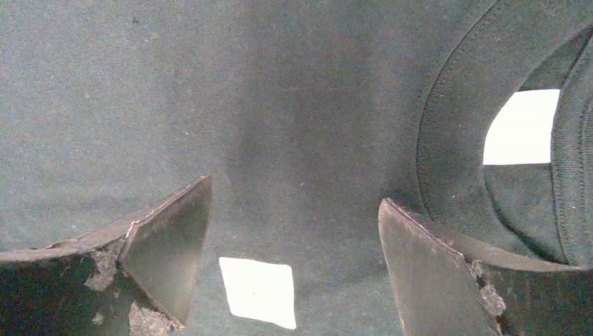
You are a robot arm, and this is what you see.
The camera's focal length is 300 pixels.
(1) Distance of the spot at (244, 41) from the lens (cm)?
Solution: About 14.8cm from the camera.
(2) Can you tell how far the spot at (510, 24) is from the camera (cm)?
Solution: Its depth is about 11.4cm.
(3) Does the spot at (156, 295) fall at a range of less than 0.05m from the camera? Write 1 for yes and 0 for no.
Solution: 0
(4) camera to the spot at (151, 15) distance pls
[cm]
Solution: The depth is 15.9cm.
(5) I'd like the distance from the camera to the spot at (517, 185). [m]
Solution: 0.132m or so.
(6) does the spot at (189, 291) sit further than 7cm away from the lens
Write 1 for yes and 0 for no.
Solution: 1
